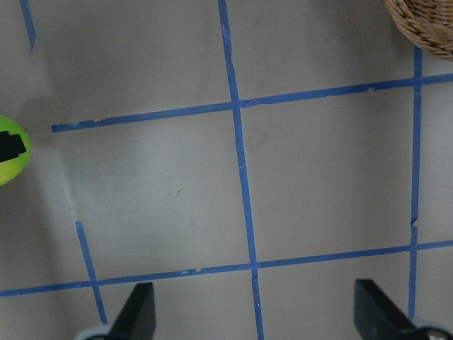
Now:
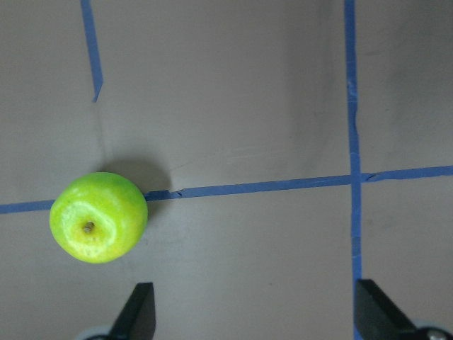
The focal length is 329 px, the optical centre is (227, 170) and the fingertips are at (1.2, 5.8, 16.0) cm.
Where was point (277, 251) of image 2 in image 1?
[181, 165]
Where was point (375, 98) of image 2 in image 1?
[244, 40]
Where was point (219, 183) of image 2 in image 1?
[132, 113]
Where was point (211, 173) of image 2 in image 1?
[124, 105]
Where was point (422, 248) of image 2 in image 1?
[291, 158]
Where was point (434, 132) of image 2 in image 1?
[292, 64]
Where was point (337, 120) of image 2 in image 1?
[217, 59]
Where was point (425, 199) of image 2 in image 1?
[290, 118]
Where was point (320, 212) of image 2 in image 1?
[211, 132]
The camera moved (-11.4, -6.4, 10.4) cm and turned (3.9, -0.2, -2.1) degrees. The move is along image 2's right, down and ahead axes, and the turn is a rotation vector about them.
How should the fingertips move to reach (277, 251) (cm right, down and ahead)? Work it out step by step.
Match in image 1: (181, 165)
Lens distortion: small
With the camera's turn undone = (181, 165) rotated by (-3.9, 0.2, 2.1) degrees = (182, 186)
Disparity in x = 182 - 277 = -95 px
Pixels from centre = 182 - 227 = -45 px
Depth = (focal length * move right - pixels from centre * move ahead) / disparity = (329 * (-11.4) - (-45) * 10.4) / (-95) = (-3750.6 - (-468)) / (-95) = -3282.6 / (-95) = 34.6 cm
Right of the camera = (x - centre x) * depth / focal length = (277 - 227) * 34.6 / 329 = 5.3 cm
Down from the camera = (y - centre y) * depth / focal length = (251 - 170) * 34.6 / 329 = 8.5 cm
From the fingertips = (right, down, depth) - fingertips = (5.3, 8.5, 34.6) - (1.2, 5.8, 16.0) = (4.1, 2.7, 18.6) cm
Would the fingertips close on that exact spot? no
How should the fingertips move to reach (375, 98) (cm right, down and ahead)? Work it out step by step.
Match in image 1: (244, 40)
Lens distortion: small
With the camera's turn undone = (244, 40) rotated by (-3.9, 0.2, 2.1) degrees = (249, 66)
Disparity in x = 249 - 375 = -126 px
Pixels from centre = 249 - 227 = 22 px
Depth = (focal length * move right - pixels from centre * move ahead) / disparity = (329 * (-11.4) - 22 * 10.4) / (-126) = (-3750.6 - 228.8) / (-126) = -3979.4 / (-126) = 31.6 cm
Right of the camera = (x - centre x) * depth / focal length = (375 - 227) * 31.6 / 329 = 14.2 cm
Down from the camera = (y - centre y) * depth / focal length = (98 - 170) * 31.6 / 329 = -6.9 cm
From the fingertips = (right, down, depth) - fingertips = (14.2, -6.9, 31.6) - (1.2, 5.8, 16.0) = (13.0, -12.7, 15.6) cm
Would the fingertips close on that exact spot? no
